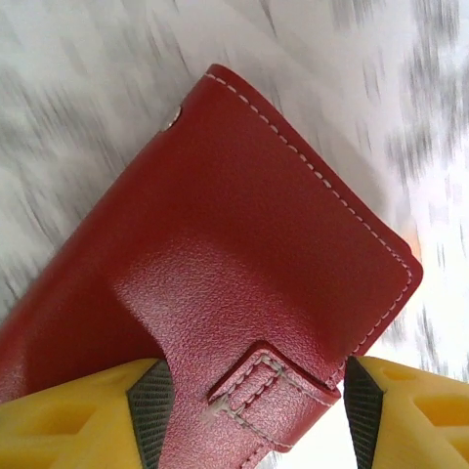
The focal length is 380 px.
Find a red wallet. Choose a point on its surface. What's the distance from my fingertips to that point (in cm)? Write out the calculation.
Where the fingertips would meet: at (255, 374), depth ≈ 9.4 cm
Red wallet: at (245, 254), depth ≈ 9.2 cm
Ahead = object depth − fingertip depth = 9.2 − 9.4 = -0.2 cm
Right of the fingertips ≈ -0.3 cm
Down from the fingertips ≈ -3.0 cm
Distance = √(ahead² + right² + down²) = √((-0.2)² + (-0.3)² + (-3.0)²) = 3.0 cm
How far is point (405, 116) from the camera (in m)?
0.11
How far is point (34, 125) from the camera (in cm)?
8.3
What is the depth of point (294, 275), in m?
0.10
